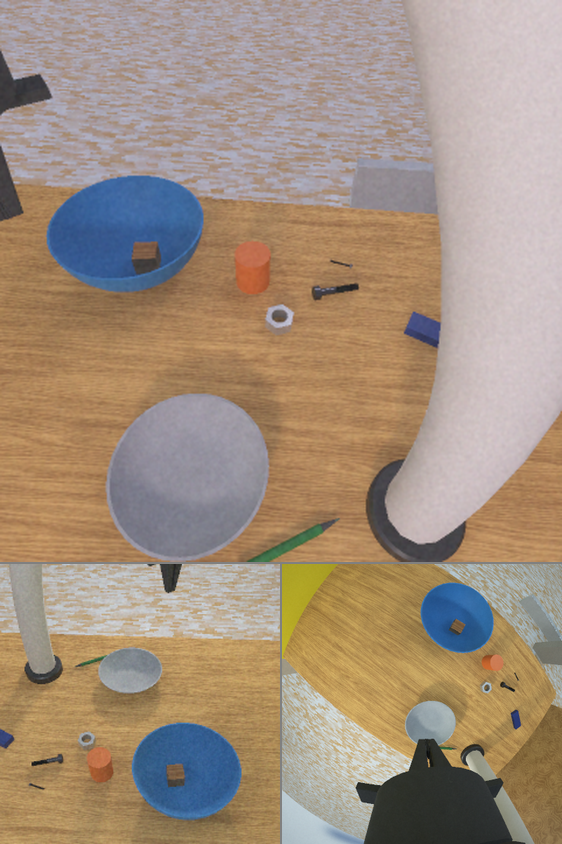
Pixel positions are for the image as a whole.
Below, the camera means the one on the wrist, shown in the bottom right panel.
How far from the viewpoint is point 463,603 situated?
32.2cm

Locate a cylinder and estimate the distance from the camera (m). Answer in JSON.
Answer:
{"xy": [492, 662], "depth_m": 0.344}

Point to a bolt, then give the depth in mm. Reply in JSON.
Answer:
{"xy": [506, 687], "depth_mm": 408}

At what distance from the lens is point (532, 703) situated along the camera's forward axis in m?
0.447

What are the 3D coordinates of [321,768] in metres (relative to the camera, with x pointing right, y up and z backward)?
(-1.473, -1.005, -1.607)

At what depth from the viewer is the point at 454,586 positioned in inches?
10.67

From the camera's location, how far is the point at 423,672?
39.8 cm

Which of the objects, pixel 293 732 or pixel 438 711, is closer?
pixel 438 711

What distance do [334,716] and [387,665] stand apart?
1.343 metres

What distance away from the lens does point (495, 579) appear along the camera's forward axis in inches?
39.64

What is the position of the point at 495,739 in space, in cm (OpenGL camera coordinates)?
(27.8, -13.9, -47.9)

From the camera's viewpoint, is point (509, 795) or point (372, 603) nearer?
point (372, 603)

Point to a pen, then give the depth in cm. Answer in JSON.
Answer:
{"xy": [447, 748], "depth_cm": 46.6}

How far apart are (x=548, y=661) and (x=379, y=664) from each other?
1.859m

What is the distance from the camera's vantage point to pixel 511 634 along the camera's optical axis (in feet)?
1.219

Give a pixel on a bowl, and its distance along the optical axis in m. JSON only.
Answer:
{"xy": [430, 722], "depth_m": 0.438}

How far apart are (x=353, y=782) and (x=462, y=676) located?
6.800 ft

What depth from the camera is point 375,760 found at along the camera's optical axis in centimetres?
155.6

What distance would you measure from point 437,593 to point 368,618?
210 millimetres

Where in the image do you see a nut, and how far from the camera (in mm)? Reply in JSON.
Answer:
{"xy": [488, 688], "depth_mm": 413}

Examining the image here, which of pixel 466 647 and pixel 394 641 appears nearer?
pixel 466 647

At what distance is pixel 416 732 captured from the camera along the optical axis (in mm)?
438

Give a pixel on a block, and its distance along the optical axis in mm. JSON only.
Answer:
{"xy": [515, 719], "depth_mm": 444}
